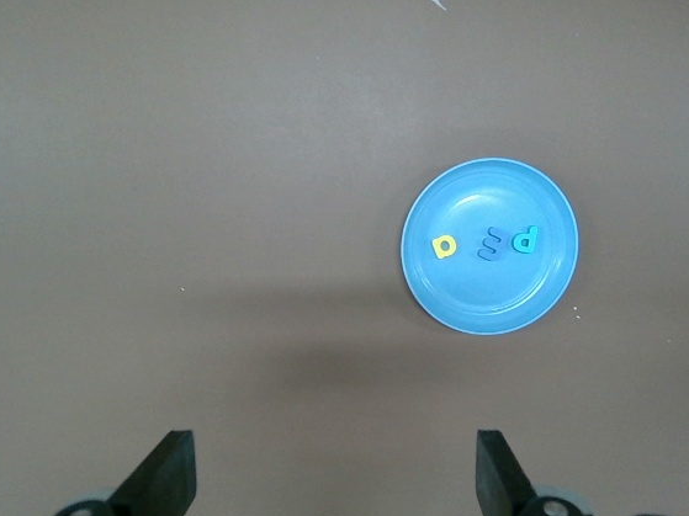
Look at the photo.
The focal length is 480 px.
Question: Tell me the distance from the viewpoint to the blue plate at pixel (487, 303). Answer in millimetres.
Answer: 545

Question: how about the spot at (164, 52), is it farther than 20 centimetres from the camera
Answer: yes

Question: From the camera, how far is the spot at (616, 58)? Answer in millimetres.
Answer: 510

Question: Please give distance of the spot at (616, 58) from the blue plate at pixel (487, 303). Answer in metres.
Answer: 0.307

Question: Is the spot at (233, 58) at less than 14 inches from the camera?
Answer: no

